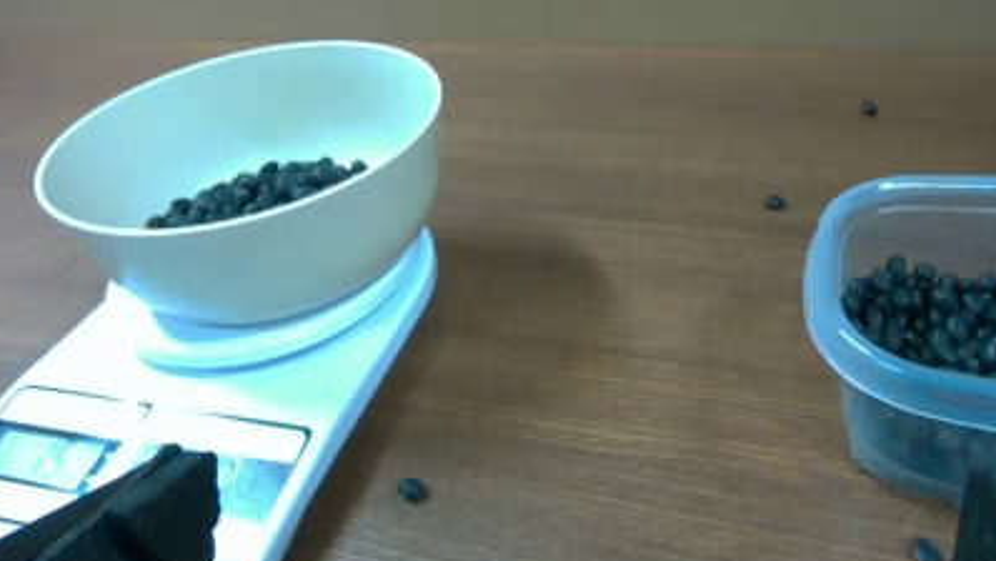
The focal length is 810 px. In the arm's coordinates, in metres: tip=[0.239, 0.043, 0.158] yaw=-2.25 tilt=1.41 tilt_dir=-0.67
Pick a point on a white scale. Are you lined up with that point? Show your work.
White scale: at (251, 394)
Going straight down, the gripper lands: below the image
Error right in the image: about -0.148 m
Error up in the image: about 0.166 m
Image right, in the arm's axes = (cos(yaw), sin(yaw)) = (cos(-2.25), sin(-2.25)) = (-0.628, -0.778)
Image up, in the arm's axes = (-sin(yaw), cos(yaw)) = (0.778, -0.628)
Move = error right * image right + error up * image up = -0.148 * (-0.628, -0.778) + 0.166 * (0.778, -0.628) = (0.222, 0.011) m
Target = tip + move = (0.239, 0.043) + (0.222, 0.011) = (0.461, 0.054) m
Length of the move = sqrt(0.222^2 + 0.011^2) = 0.222 m
Lined up (within 0.02 m)? 0.222 >= 0.02, so no
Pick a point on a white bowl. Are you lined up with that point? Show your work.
White bowl: at (306, 98)
Going straight down, the gripper lands: below the image
Error right in the image: about -0.156 m
Error up in the image: about 0.319 m
Image right, in the arm's axes = (cos(yaw), sin(yaw)) = (cos(-2.25), sin(-2.25)) = (-0.628, -0.778)
Image up, in the arm's axes = (-sin(yaw), cos(yaw)) = (0.778, -0.628)
Move = error right * image right + error up * image up = -0.156 * (-0.628, -0.778) + 0.319 * (0.778, -0.628) = (0.346, -0.079) m
Target = tip + move = (0.239, 0.043) + (0.346, -0.079) = (0.585, -0.036) m
Length of the move = sqrt(0.346^2 + (-0.079)^2) = 0.355 m
Lined up (within 0.02 m)? 0.355 >= 0.02, so no
